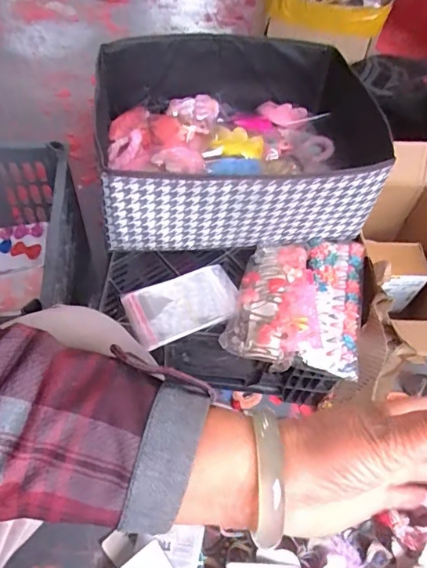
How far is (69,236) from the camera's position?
85.4 cm

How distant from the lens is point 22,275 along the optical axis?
0.848 meters

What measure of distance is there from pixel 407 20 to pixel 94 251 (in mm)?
1177

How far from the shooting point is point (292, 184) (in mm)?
626

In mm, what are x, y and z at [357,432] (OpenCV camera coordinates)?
(75, 78, 248)

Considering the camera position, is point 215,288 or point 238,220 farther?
point 215,288

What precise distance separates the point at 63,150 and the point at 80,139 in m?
0.460

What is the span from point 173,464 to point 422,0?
1.640 m

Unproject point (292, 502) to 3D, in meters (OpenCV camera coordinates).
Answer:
(0.042, 0.115, 0.251)

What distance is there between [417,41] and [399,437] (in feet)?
4.870

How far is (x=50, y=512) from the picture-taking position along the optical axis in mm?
264

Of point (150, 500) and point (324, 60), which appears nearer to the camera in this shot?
point (150, 500)

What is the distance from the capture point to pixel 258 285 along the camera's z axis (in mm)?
695

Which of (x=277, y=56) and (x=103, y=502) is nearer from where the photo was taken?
(x=103, y=502)

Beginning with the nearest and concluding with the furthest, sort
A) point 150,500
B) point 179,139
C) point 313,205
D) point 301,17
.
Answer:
point 150,500
point 313,205
point 179,139
point 301,17

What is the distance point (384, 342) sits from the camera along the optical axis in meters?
0.711

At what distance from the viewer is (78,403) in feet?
0.835

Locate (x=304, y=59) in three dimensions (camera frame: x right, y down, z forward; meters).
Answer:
(0.171, -0.423, 0.891)

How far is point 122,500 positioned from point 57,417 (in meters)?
0.055

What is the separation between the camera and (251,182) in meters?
0.616

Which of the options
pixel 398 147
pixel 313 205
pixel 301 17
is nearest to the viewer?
pixel 313 205

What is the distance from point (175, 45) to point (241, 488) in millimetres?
742

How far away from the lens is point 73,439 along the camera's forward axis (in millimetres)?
247
